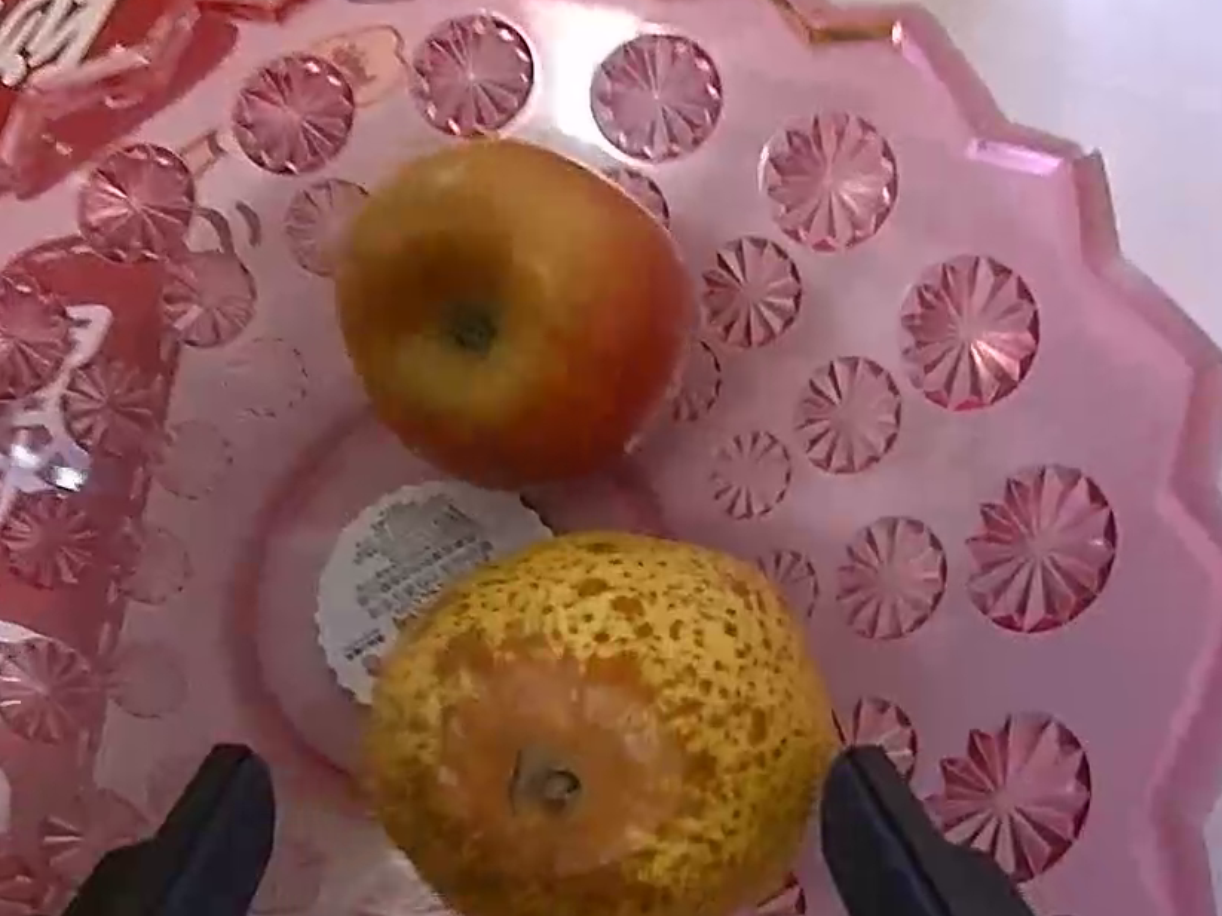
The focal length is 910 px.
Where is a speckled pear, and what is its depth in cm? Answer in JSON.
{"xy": [605, 735], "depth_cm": 11.3}
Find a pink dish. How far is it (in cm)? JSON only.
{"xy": [1109, 416], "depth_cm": 12.9}
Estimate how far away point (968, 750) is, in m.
0.131
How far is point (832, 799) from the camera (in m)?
0.107
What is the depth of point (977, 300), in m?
0.149
